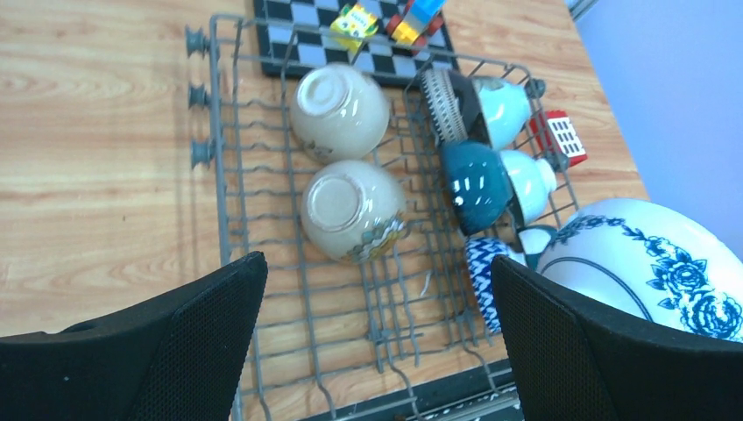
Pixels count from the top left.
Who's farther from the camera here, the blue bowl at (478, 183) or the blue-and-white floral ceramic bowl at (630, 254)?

It would be the blue bowl.

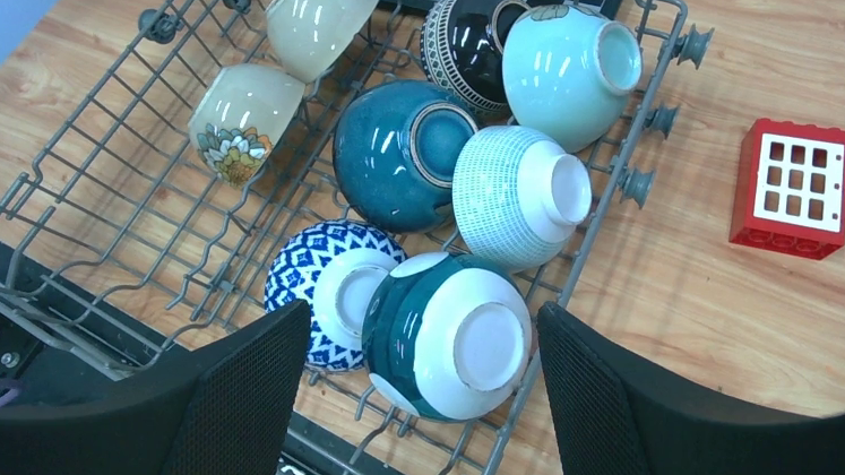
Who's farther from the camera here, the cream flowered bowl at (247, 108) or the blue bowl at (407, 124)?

It would be the cream flowered bowl.

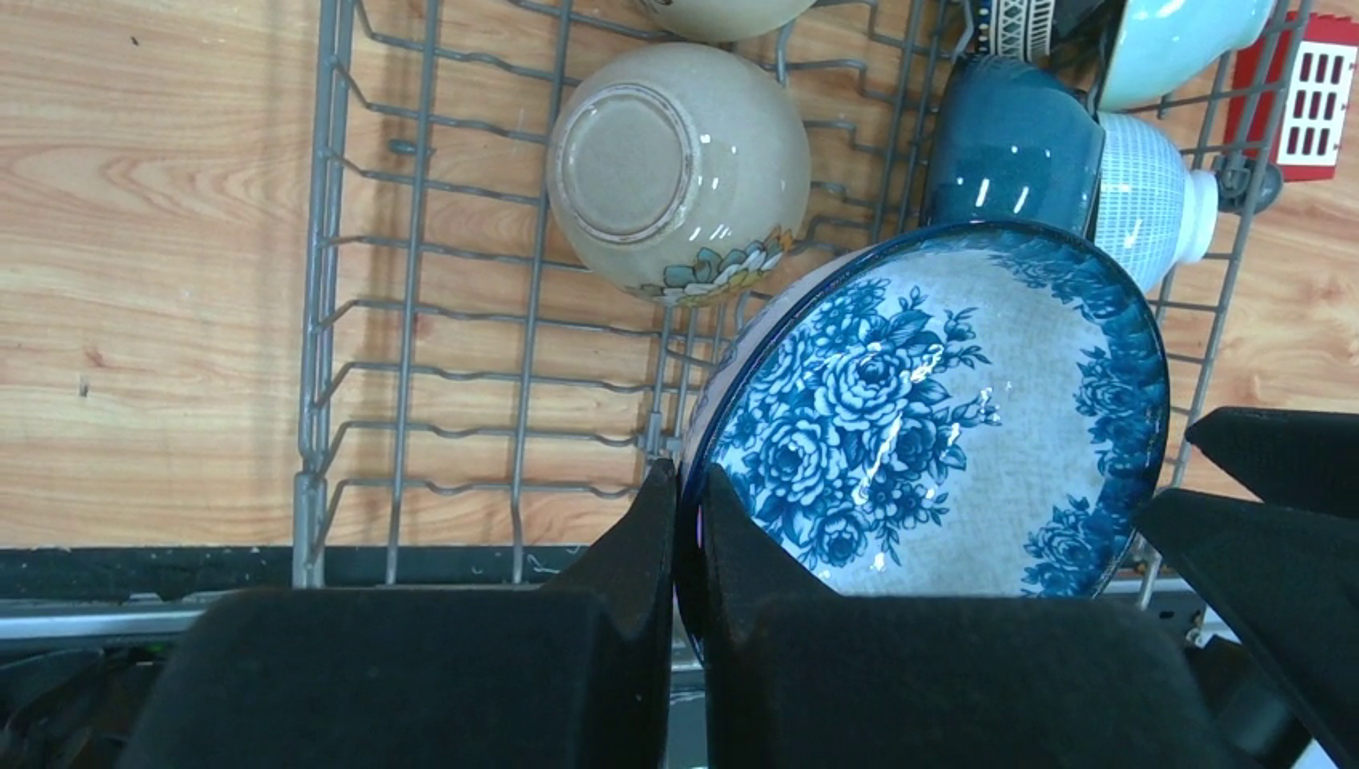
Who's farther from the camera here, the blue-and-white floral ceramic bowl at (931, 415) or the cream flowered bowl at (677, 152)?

It would be the cream flowered bowl.

